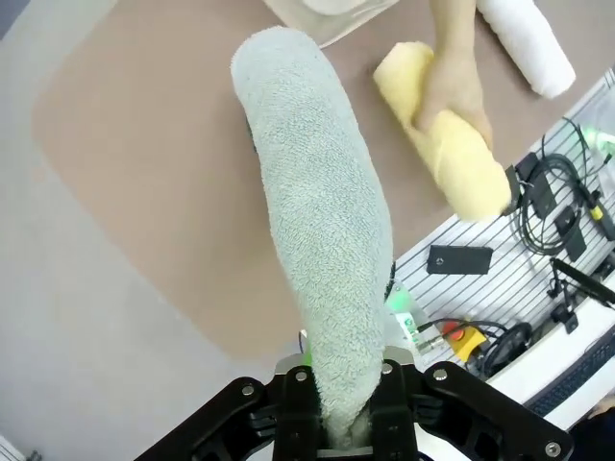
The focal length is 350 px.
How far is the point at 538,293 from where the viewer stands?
2.431 feet

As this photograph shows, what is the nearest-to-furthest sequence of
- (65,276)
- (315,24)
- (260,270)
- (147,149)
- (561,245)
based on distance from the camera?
1. (315,24)
2. (147,149)
3. (260,270)
4. (561,245)
5. (65,276)

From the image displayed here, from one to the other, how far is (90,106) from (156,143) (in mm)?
133

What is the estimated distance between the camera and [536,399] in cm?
76.1

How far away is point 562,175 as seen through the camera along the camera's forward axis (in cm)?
64.7

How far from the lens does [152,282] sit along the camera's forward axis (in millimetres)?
535

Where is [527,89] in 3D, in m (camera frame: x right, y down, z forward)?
(0.367, -0.240, 0.460)

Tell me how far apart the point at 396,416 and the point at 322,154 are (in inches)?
4.18

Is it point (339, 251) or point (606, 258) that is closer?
point (339, 251)

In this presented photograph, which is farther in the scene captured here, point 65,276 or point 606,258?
point 65,276

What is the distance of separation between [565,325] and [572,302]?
63mm

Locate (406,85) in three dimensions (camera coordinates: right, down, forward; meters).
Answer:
(0.125, -0.183, 0.390)

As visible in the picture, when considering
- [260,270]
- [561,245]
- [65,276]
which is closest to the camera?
[260,270]

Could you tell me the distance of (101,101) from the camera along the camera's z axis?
0.44m

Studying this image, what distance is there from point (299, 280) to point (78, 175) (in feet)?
1.69

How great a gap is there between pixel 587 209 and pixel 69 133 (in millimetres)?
1110

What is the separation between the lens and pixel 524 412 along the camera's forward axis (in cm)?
7.7

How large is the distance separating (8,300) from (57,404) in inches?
33.81

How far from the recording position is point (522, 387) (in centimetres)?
75.1

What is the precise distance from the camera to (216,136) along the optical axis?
0.47m

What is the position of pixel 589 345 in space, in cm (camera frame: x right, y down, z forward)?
(81.0, 31.5, 72.0)

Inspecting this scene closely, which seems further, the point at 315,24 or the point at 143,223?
the point at 143,223

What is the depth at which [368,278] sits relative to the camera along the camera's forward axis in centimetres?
11.9
